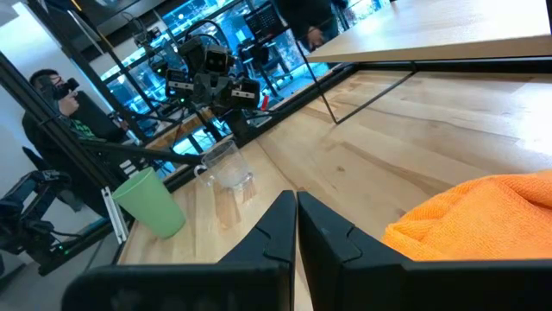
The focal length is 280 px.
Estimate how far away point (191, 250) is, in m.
0.451
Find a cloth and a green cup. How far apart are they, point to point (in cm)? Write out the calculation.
Cloth: at (486, 220), depth ≈ 19.3 cm
Green cup: at (142, 195), depth ≈ 48.8 cm
Difference across the image ≈ 37.7 cm
Depth difference = 48.8 - 19.3 = 29.5 cm
Distance = sqrt(difference across the image^2 + depth difference^2) = sqrt(37.7^2 + 29.5^2) = 47.9 cm
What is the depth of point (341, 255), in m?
0.063
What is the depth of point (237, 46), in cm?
460.9
